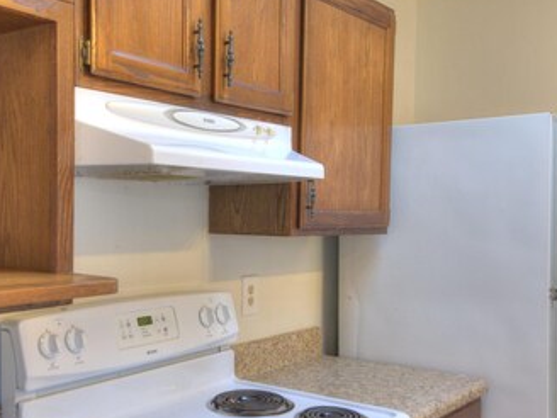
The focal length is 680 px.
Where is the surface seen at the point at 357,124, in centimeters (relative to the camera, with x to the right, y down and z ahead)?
(23, -25, 207)

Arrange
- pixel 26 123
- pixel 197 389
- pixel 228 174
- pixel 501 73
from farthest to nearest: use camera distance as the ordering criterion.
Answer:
pixel 501 73
pixel 197 389
pixel 228 174
pixel 26 123

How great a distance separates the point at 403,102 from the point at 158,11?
1665 mm

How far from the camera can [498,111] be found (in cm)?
275

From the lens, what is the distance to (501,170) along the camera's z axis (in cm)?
207

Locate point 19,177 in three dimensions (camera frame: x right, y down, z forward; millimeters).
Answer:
(-481, -59, 1231)

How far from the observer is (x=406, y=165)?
2.26 meters

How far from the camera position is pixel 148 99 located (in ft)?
4.54

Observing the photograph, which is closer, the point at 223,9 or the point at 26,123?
the point at 26,123

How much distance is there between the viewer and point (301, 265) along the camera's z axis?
2336mm

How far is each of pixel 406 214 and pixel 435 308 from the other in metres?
0.31

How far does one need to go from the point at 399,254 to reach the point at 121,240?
3.23ft

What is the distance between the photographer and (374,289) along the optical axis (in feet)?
7.63

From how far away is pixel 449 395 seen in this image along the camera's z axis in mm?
1907

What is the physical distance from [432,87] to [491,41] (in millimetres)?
284

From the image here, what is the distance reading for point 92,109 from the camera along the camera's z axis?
125cm

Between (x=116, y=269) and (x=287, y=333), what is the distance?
0.76m

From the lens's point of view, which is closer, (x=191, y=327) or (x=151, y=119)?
(x=151, y=119)

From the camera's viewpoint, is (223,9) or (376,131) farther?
(376,131)

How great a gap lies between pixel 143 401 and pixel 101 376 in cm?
14

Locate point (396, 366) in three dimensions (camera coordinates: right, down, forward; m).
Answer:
(0.38, 0.51, 2.24)

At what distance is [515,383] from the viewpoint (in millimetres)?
2058

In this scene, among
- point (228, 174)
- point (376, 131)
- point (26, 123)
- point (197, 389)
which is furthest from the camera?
point (376, 131)
